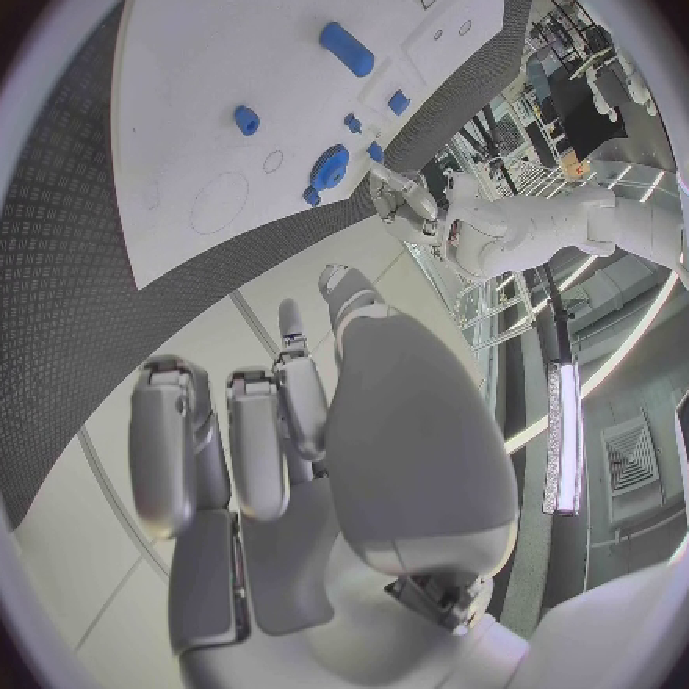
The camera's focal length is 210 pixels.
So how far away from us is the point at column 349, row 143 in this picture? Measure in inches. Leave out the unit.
9.6
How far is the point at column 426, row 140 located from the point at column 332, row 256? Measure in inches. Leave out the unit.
31.8
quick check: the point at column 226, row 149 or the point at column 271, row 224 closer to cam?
point at column 226, row 149
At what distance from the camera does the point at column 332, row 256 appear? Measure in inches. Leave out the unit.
45.9
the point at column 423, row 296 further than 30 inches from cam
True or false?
true
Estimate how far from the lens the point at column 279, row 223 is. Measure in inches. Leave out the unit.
11.9
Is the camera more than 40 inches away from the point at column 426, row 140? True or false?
false
